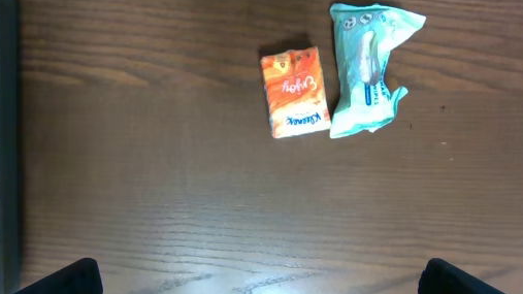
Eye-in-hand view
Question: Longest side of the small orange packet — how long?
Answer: Approximately 0.075 meters

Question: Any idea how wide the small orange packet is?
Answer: Approximately 0.049 meters

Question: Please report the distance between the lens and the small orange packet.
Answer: Approximately 0.291 meters

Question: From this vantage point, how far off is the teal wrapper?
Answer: Approximately 0.284 meters

